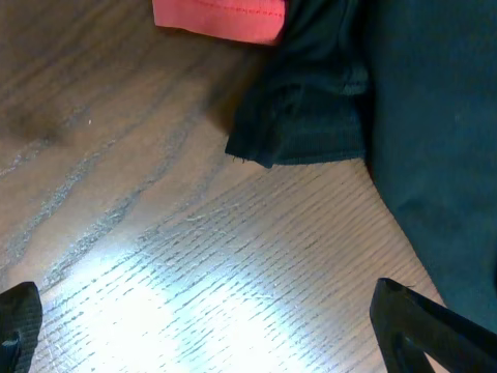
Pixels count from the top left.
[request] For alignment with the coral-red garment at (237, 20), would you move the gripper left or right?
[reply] right
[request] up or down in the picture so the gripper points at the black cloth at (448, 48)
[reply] up
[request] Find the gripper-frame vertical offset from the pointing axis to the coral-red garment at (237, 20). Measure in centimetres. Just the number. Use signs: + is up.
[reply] 7.6
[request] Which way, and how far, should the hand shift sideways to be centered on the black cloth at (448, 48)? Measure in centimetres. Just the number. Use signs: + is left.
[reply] -10.6
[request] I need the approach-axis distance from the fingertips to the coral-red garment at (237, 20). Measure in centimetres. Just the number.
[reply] 8.5
